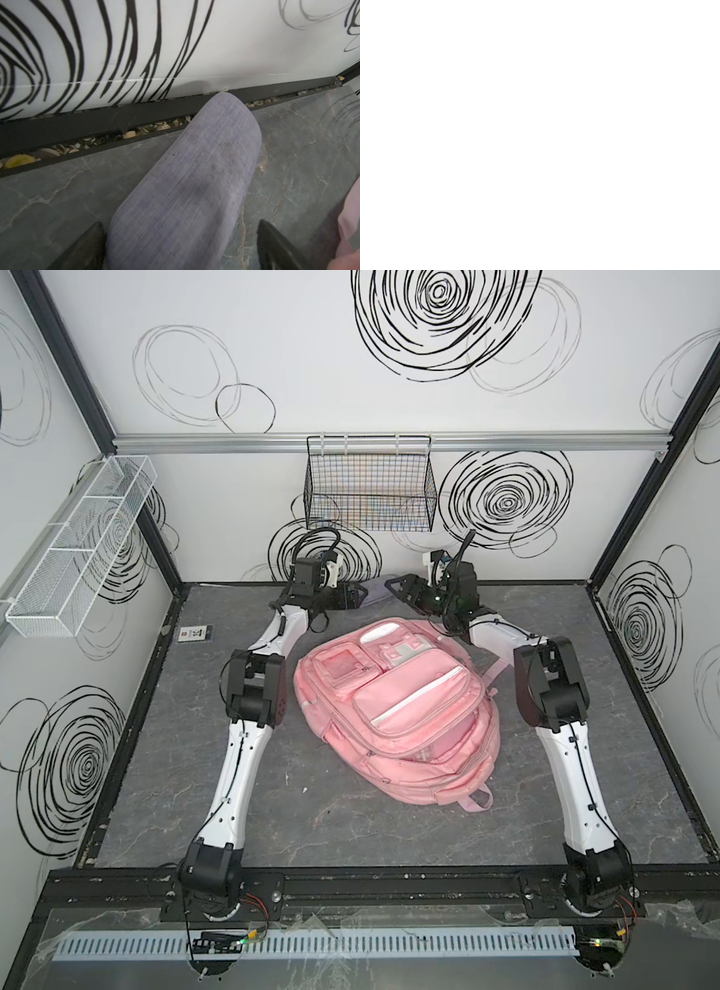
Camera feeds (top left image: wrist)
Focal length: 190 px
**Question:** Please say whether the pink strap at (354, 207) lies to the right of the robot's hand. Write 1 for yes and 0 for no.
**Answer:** 1

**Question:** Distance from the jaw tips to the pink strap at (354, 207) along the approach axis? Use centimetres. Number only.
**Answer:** 11.5

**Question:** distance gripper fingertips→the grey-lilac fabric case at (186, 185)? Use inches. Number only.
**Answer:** 0.9

